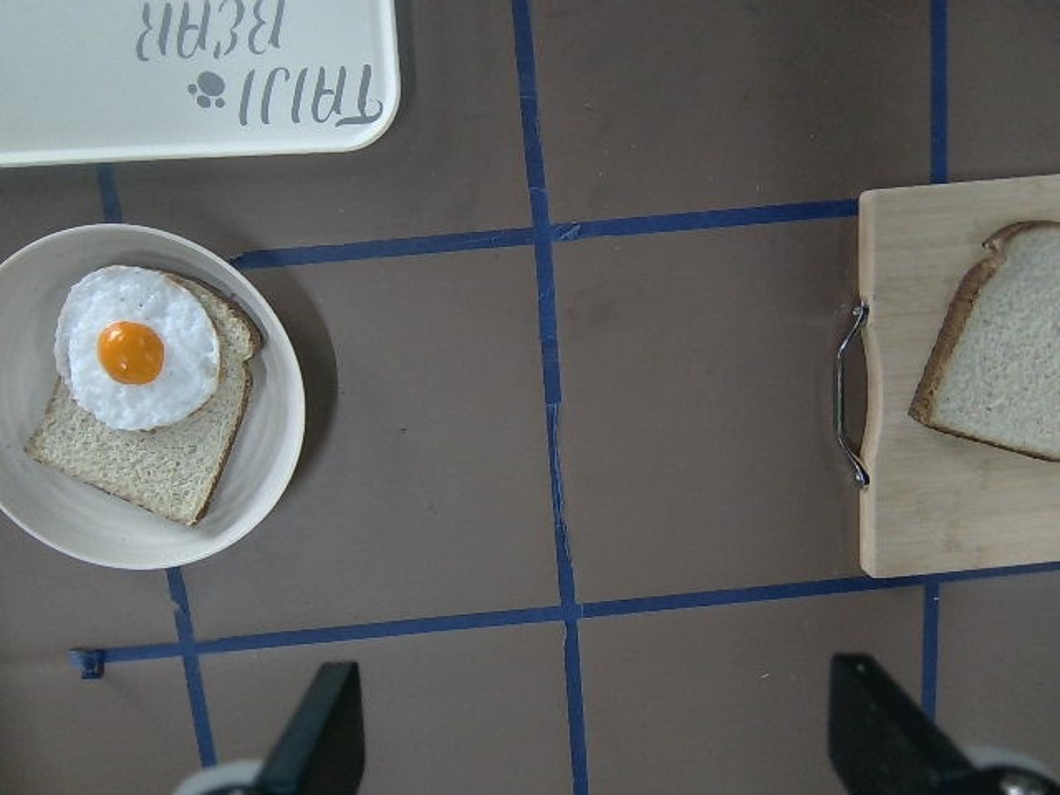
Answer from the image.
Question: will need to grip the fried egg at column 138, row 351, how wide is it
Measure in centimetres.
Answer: It measures about 9.1 cm.

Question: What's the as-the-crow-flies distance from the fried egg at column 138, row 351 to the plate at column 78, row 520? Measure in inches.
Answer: About 4.6 in.

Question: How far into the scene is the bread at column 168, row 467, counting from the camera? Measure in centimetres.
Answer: 45.0 cm or so.

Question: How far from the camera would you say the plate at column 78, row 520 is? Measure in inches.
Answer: Its depth is about 18.0 in.

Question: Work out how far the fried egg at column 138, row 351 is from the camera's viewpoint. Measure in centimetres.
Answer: Its depth is about 42.6 cm.

